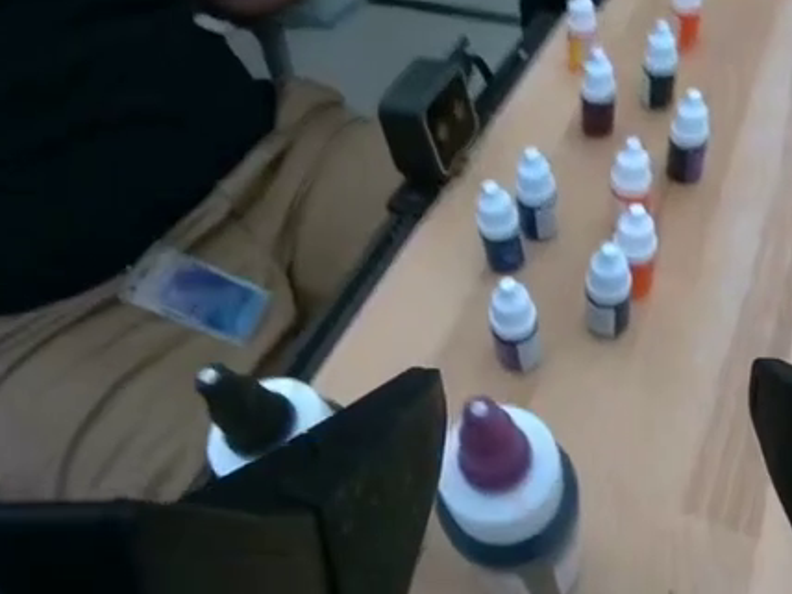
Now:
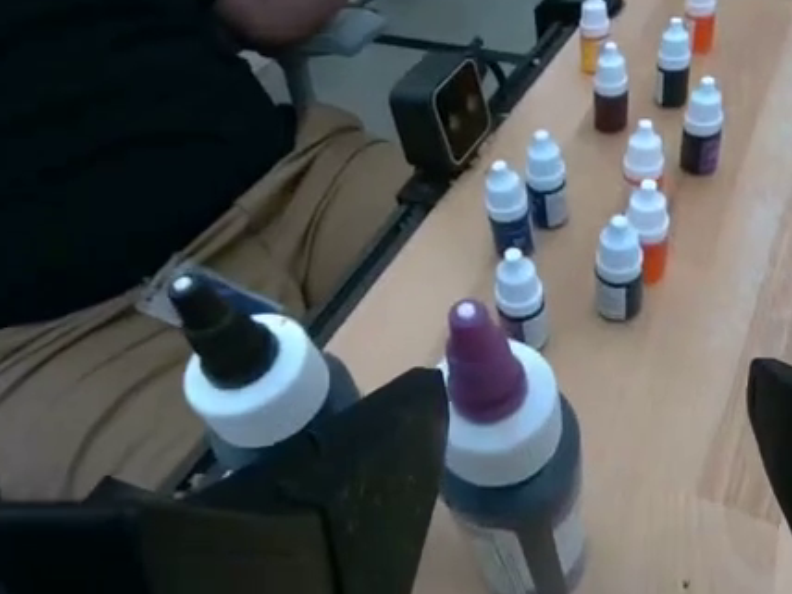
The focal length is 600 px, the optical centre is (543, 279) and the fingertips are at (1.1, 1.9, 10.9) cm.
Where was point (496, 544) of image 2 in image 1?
[504, 588]
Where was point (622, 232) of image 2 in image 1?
[612, 260]
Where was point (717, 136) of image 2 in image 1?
[702, 147]
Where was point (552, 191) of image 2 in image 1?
[542, 207]
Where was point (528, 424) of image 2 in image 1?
[533, 496]
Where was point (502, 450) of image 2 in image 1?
[509, 519]
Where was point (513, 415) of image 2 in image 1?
[519, 488]
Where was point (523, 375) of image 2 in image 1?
[529, 449]
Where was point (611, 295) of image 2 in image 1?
[601, 314]
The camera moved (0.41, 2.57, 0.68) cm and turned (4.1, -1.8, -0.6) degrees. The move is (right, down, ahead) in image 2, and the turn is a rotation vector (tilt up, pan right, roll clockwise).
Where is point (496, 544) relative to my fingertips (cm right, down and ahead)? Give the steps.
In image 1: (504, 588)
Lens distortion: small
Corrected for the turn = (504, 588) rotated by (-4.1, 1.8, 0.6) degrees = (518, 644)
Disparity in y = 644 − 544 = 100 px
Pixels from centre = 644 − 279 = 365 px
Depth = (focal length × move down − pixels from centre × move ahead) / disparity = (600 × 2.57 − 365 × 0.68) / 100 = (1542 − 248.2) / 100 = 1293.8 / 100 = 12.9 cm
Right of the camera = (x − centre x) × depth / focal length = (496 − 543) × 12.9 / 600 = -1.0 cm
Down from the camera = (y − centre y) × depth / focal length = (544 − 279) × 12.9 / 600 = 5.7 cm
From the fingertips = (right, down, depth) − fingertips = (-1.0, 5.7, 12.9) − (1.1, 1.9, 10.9) = (-2.1, 3.8, 2.0) cm
Would the fingertips close on that exact spot? no
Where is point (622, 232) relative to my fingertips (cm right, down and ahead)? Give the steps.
In image 1: (612, 260)
Lens distortion: small
Corrected for the turn = (612, 260) rotated by (-4.1, 1.8, 0.6) degrees = (631, 304)
Disparity in y = 304 − 232 = 72 px
Pixels from centre = 304 − 279 = 25 px
Depth = (focal length × move down − pixels from centre × move ahead) / disparity = (600 × 2.57 − 25 × 0.68) / 72 = (1542 − 17) / 72 = 1525 / 72 = 21.2 cm
Right of the camera = (x − centre x) × depth / focal length = (622 − 543) × 21.2 / 600 = 2.8 cm
Down from the camera = (y − centre y) × depth / focal length = (232 − 279) × 21.2 / 600 = -1.7 cm
From the fingertips = (right, down, depth) − fingertips = (2.8, -1.7, 21.2) − (1.1, 1.9, 10.9) = (1.7, -3.6, 10.3) cm
Would the fingertips close on that exact spot? no
